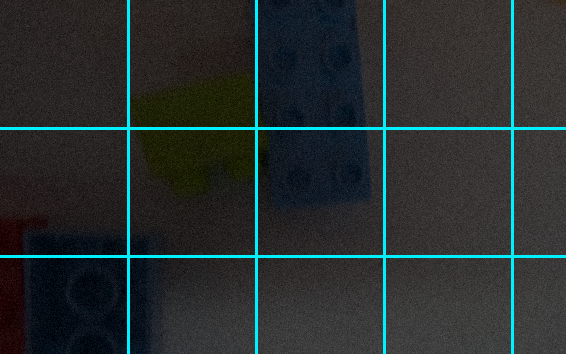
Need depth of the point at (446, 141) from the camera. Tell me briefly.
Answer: Roughly 16.6 centimeters from the viewpoint.
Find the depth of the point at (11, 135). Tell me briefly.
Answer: Maybe 15.3 centimeters.
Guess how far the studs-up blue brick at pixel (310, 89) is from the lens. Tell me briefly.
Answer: That's 14.3 centimeters.
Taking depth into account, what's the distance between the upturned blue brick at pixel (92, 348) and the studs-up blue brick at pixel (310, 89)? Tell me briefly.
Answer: Around 9.5 centimeters.
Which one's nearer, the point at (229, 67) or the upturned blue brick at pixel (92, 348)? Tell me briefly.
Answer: The upturned blue brick at pixel (92, 348) sits closer.
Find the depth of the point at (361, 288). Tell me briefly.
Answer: The depth is 16.0 centimeters.
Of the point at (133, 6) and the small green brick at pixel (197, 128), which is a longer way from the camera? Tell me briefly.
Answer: I'd go with the point at (133, 6).
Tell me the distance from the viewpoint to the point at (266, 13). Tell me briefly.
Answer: I'd say 14.1 centimeters.
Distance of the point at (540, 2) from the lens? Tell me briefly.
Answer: 17.2 centimeters or so.
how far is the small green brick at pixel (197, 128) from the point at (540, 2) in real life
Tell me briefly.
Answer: Just about 13.8 centimeters.
